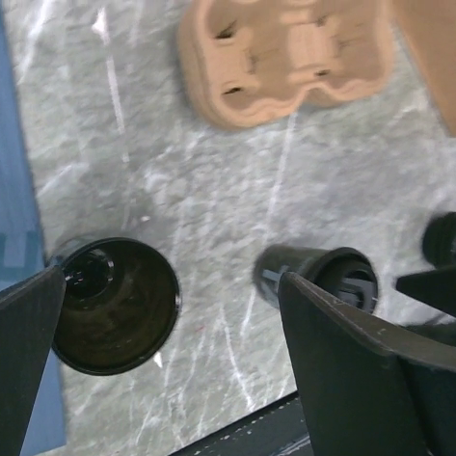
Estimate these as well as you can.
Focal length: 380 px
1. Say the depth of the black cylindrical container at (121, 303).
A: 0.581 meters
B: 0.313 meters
B: 0.313 meters
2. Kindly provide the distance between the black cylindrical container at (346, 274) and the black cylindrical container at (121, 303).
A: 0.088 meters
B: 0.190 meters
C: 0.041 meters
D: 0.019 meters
B: 0.190 meters
